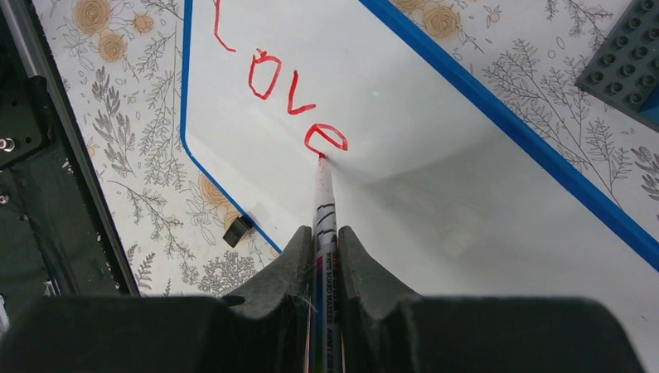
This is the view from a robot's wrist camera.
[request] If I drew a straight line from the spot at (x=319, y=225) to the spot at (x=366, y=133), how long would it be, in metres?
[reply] 0.05
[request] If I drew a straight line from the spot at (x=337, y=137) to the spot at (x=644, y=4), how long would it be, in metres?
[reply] 0.29
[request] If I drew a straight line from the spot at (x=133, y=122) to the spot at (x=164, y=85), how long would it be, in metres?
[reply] 0.05
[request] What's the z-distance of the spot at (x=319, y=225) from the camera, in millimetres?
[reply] 146
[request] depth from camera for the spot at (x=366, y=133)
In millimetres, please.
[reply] 163
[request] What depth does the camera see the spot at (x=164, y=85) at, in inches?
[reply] 13
